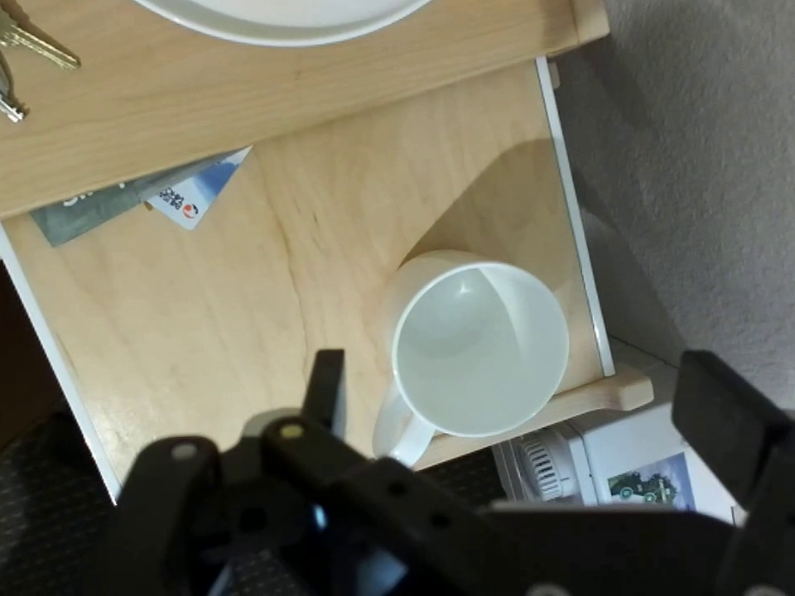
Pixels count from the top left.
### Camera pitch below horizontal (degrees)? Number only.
75

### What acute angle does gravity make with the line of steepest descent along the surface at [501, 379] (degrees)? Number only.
10

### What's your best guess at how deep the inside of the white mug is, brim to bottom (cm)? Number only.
8.8

